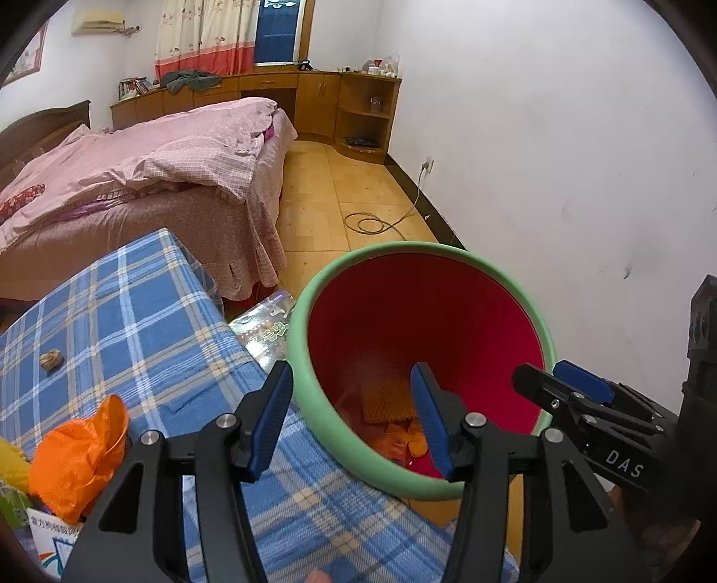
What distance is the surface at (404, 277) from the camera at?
30.1 cm

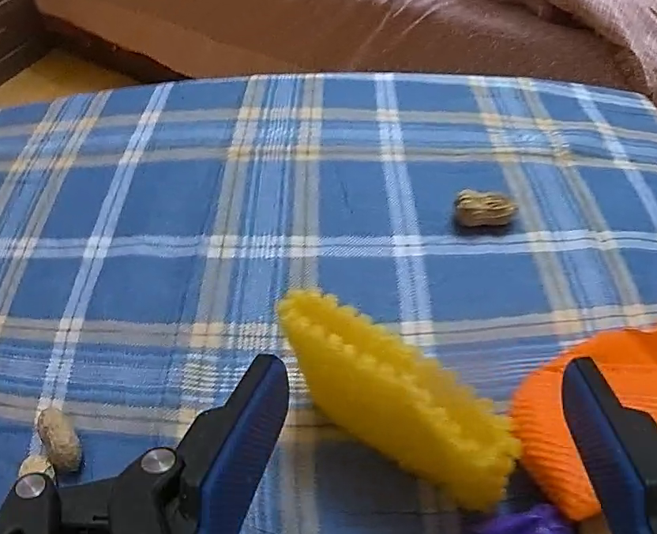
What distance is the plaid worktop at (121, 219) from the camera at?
23.3 cm

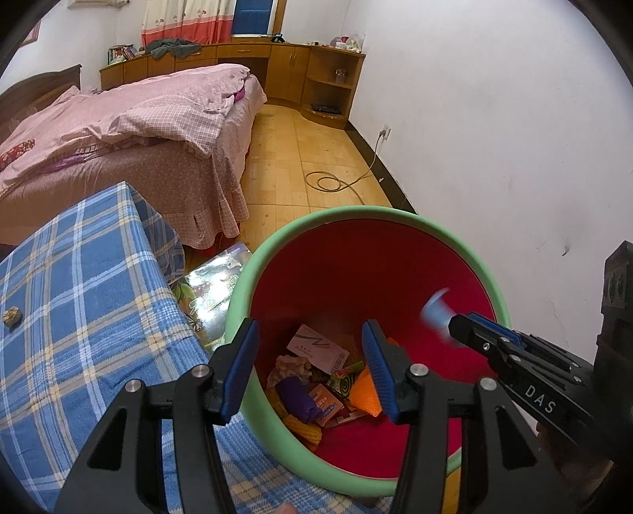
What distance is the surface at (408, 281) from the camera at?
27.6 cm

